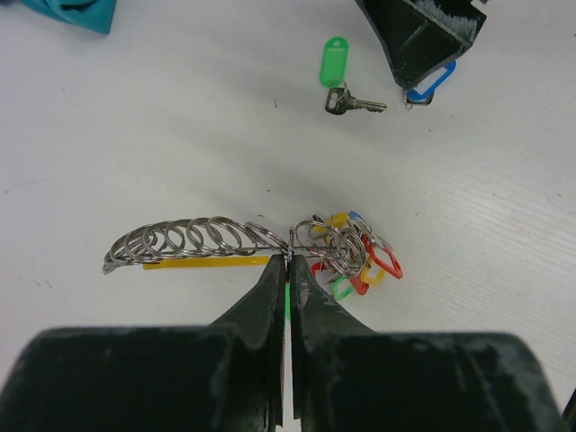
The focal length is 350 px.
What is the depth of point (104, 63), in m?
0.371
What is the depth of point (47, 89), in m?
0.387
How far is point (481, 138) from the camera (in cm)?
27.6
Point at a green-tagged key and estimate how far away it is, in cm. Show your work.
Pixel: (333, 69)
Opposite edges: (322, 60), (346, 64)
Size in pixels = sqrt((346 - 322)^2 + (64 - 60)^2) = 24 px
True size: about 2.2 cm
Depth = focal length * true size / size in pixels = 350 * 2.2 / 24 = 32.1 cm
